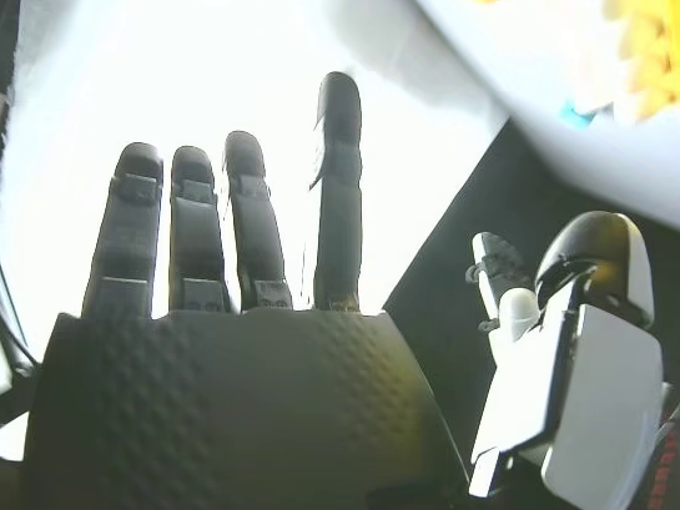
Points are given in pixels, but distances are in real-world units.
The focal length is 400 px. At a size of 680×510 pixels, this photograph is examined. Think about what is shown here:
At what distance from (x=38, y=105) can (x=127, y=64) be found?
0.308 feet

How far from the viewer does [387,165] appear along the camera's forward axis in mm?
595

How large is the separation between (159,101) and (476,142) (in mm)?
488

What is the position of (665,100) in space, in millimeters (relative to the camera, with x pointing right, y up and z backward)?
(283, 135, -339)

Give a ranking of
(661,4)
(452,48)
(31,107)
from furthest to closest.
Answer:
(452,48), (31,107), (661,4)

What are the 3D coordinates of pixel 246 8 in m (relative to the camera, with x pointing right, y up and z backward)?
(-0.098, 0.258, -0.422)

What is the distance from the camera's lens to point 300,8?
0.445 metres

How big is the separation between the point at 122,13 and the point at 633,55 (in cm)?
45.0

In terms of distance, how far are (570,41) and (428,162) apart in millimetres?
313

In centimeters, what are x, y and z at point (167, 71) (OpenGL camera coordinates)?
(-17.8, 18.9, -41.4)

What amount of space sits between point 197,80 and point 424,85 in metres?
0.311

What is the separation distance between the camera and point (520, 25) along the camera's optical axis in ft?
1.400

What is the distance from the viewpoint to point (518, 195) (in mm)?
814

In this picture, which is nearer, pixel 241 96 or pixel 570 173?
pixel 241 96

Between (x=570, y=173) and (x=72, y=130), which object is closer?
(x=72, y=130)

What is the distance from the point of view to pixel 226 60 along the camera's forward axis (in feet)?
1.416

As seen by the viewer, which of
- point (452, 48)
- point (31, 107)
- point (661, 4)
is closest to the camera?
point (661, 4)

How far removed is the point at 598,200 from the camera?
31.72 inches

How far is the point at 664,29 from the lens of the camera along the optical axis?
0.282 metres

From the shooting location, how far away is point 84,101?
0.398m

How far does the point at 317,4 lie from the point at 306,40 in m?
0.039

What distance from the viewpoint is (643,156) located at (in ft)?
1.763

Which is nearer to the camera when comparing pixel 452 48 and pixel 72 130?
pixel 72 130
